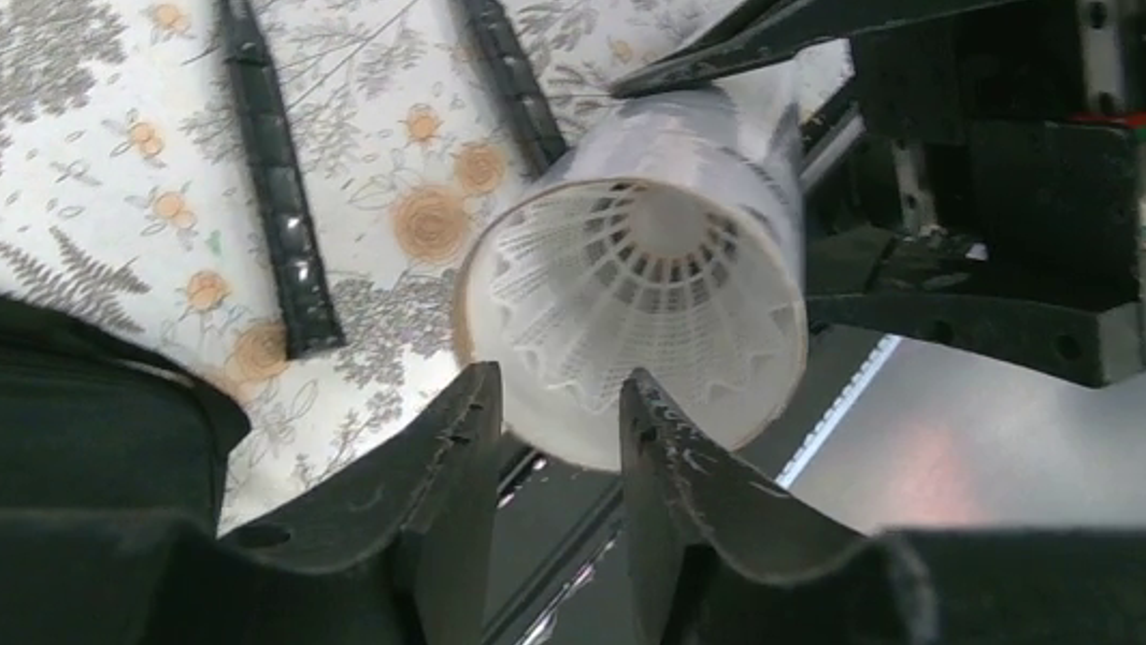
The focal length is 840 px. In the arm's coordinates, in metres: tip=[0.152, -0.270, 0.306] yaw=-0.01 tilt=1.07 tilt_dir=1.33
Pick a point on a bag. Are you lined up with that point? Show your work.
Bag: at (13, 405)
Going straight down, the gripper lands at: (327, 394)
Gap right in the picture ≈ -0.133 m
Gap up in the picture ≈ -0.007 m
Picture right, in the arm's axes = (cos(yaw), sin(yaw)) = (cos(-0.01), sin(-0.01)) = (1.000, -0.010)
Picture up, in the arm's axes = (-sin(yaw), cos(yaw)) = (0.010, 1.000)
Move = gap right × picture right + gap up × picture up = -0.133 × (1.000, -0.010) + (-0.007) × (0.010, 1.000) = (-0.133, -0.006) m
Goal = tip + move = (0.152, -0.270) + (-0.133, -0.006) = (0.019, -0.276) m
Length of the move = √((-0.133)² + (-0.006)²) = 0.133 m
Lined up (within 0.02 m)? 0.133 ≥ 0.02, so no
